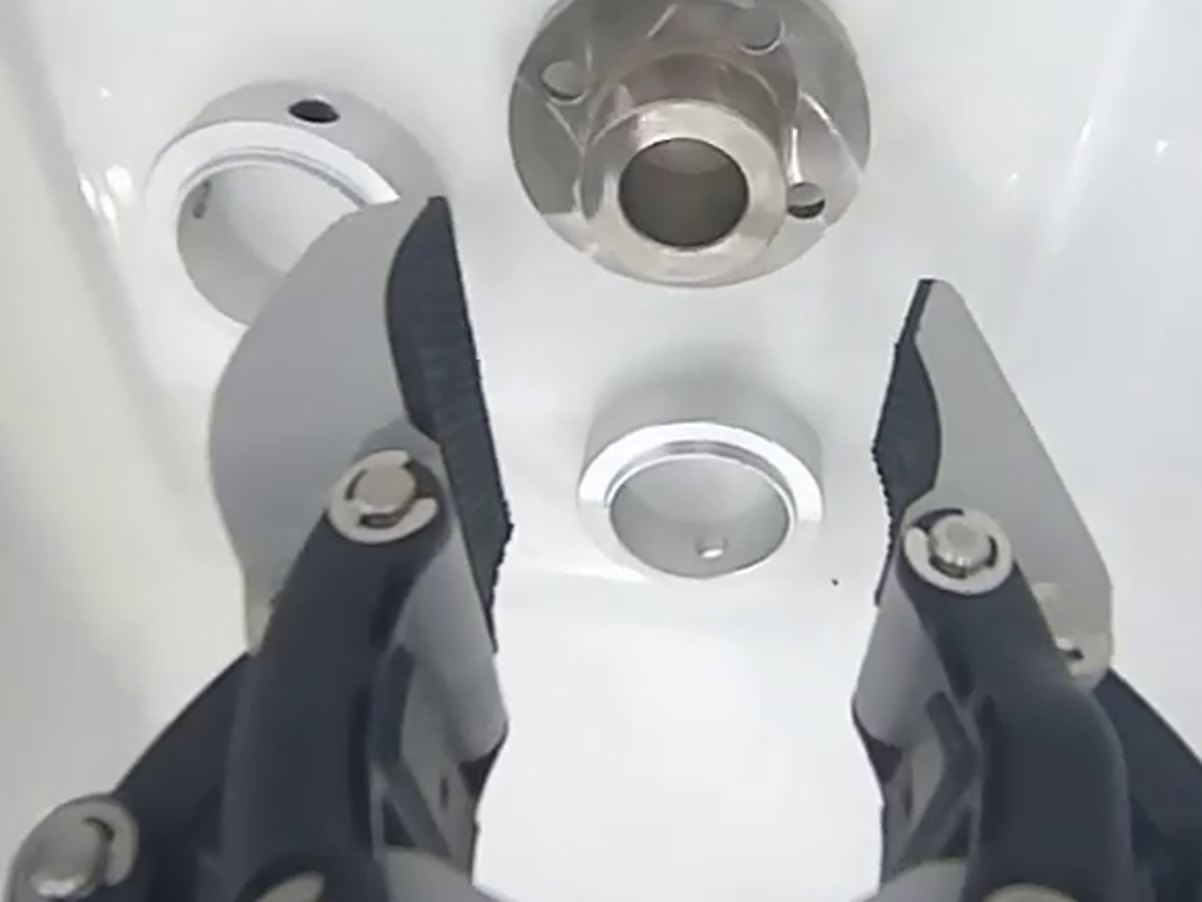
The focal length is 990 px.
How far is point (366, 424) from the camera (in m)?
0.097
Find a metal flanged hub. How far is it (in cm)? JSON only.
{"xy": [689, 101], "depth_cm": 13.2}
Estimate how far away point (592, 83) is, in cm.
14.1
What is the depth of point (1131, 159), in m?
0.159
